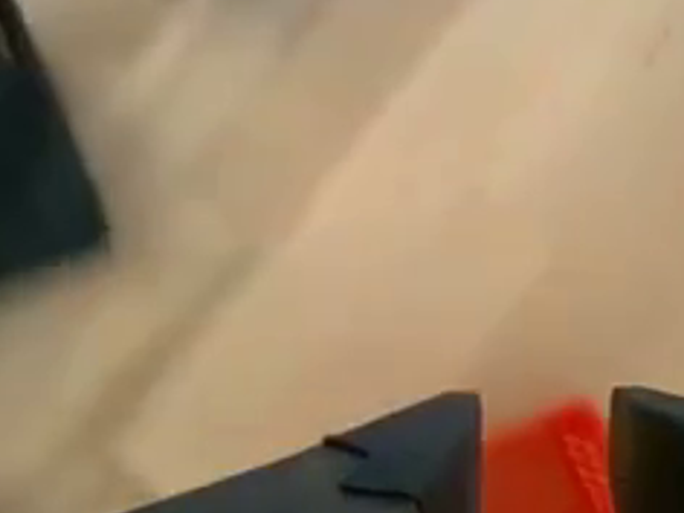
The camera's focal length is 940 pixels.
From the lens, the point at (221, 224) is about 398 mm away.
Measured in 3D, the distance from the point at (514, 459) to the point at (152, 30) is 232 mm.
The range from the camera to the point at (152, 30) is 401 mm.
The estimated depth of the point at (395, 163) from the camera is 395 mm.
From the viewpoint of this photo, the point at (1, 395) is 399 mm away.
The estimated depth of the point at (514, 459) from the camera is 380 mm.
